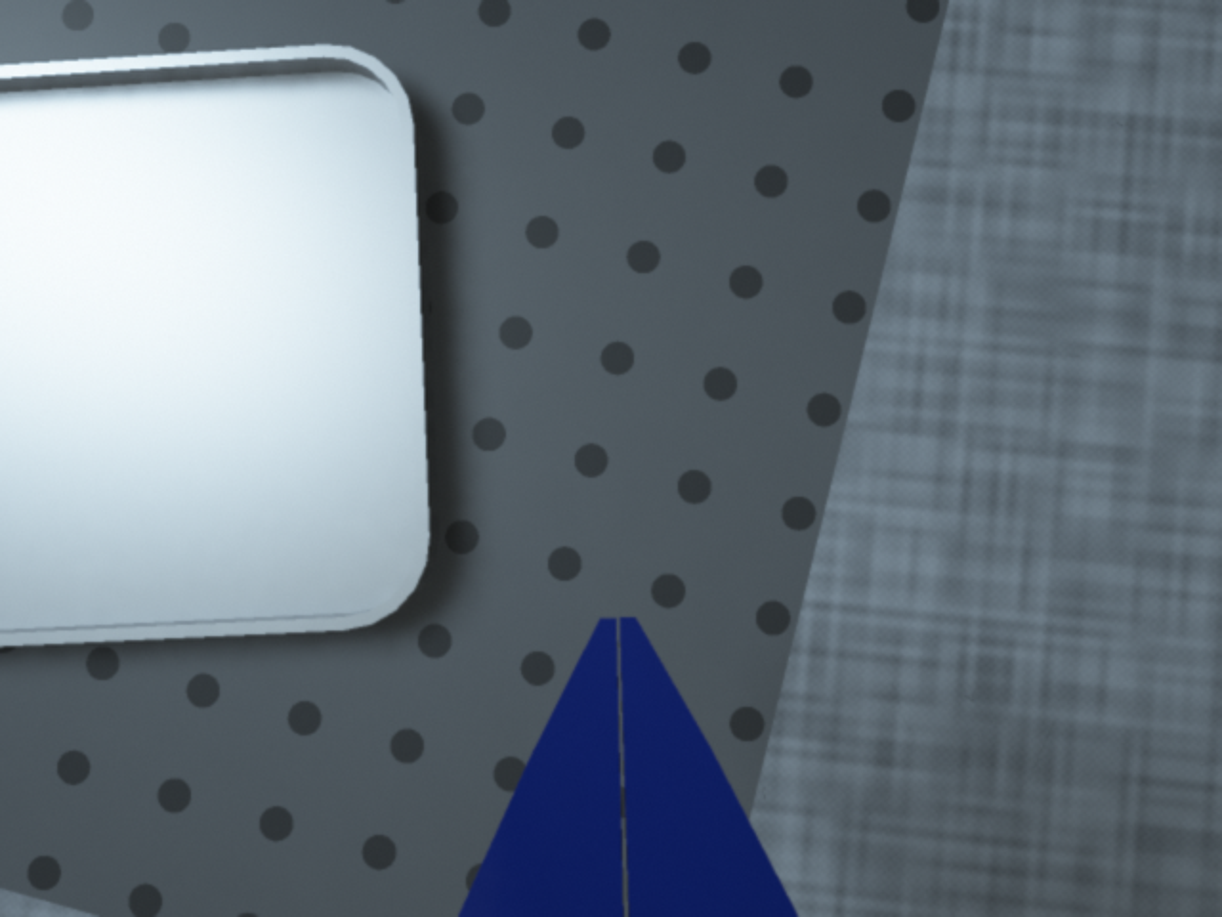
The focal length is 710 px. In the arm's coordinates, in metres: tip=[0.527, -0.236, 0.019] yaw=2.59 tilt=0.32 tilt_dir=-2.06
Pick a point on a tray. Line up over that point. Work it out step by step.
Tray: at (212, 346)
Where the gripper would land: (620, 598)
Gap right in the image ≈ -0.132 m
Gap up in the image ≈ 0.085 m
Image right, in the arm's axes = (cos(yaw), sin(yaw)) = (cos(2.59), sin(2.59)) = (-0.852, 0.524)
Image up, in the arm's axes = (-sin(yaw), cos(yaw)) = (-0.524, -0.852)
Move = gap right × image right + gap up × image up = -0.132 × (-0.852, 0.524) + 0.085 × (-0.524, -0.852) = (0.068, -0.142) m
Goal = tip + move = (0.527, -0.236) + (0.068, -0.142) = (0.595, -0.378) m
Length of the move = √(0.068² + (-0.142)²) = 0.157 m
Lined up before the move (within 0.02 m)? 0.157 ≥ 0.02, so no
